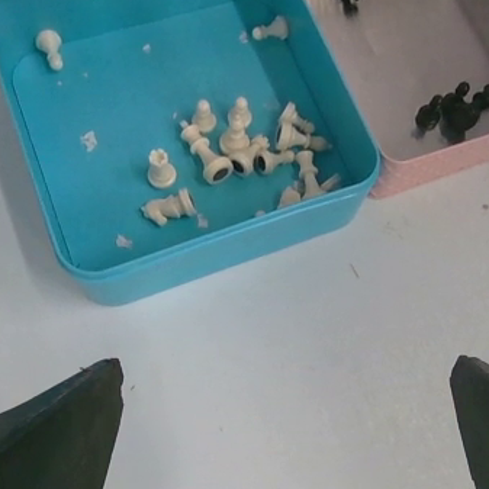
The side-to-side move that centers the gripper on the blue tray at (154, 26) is 92mm left.
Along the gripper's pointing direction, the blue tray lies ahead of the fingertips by 307mm.
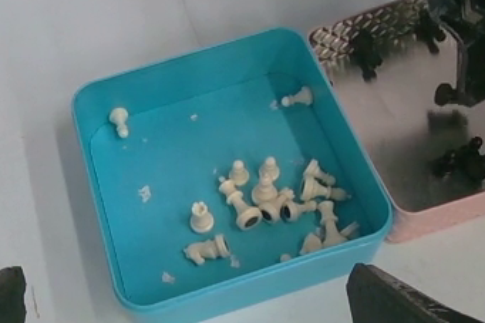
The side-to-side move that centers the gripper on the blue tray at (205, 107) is 11mm right.
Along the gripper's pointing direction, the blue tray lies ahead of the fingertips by 278mm.
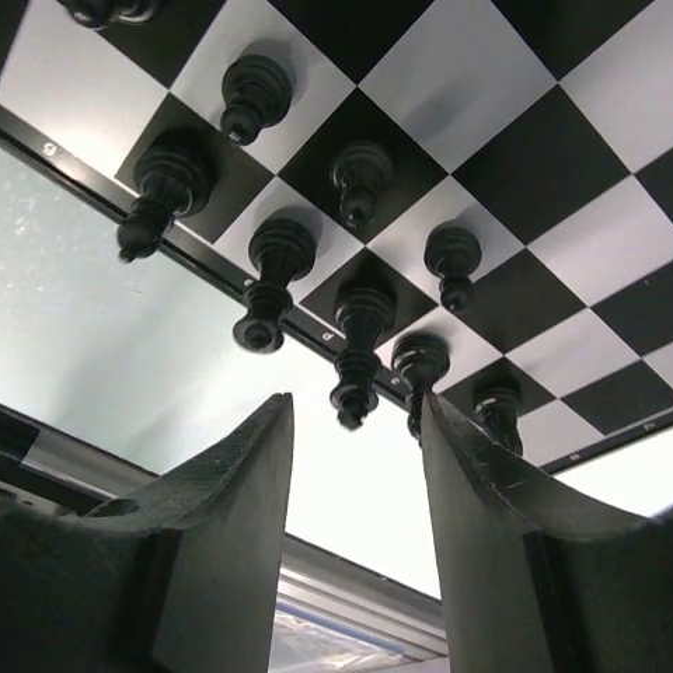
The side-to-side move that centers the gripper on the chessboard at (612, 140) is 60mm right.
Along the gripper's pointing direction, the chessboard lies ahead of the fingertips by 36mm.
